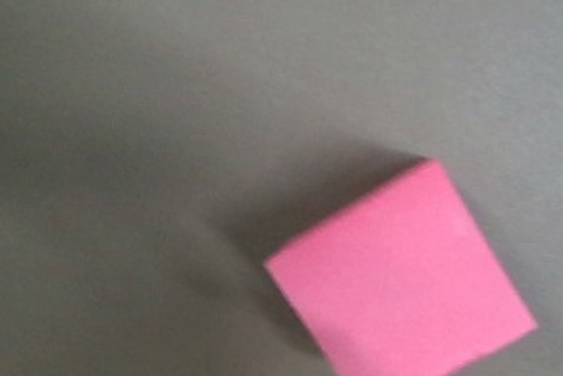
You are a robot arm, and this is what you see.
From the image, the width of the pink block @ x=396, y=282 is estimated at 5.7 cm.
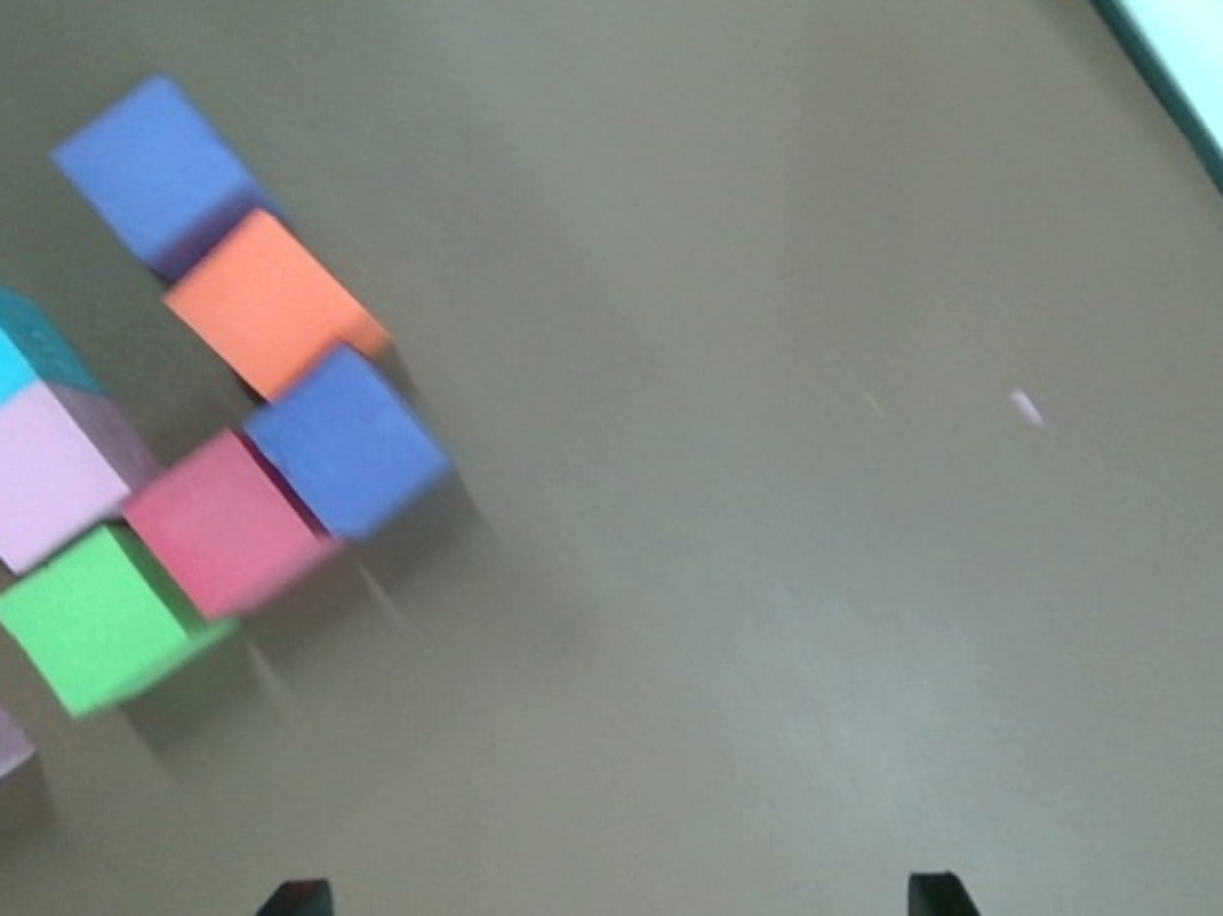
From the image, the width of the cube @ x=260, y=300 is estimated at 6.8 cm.
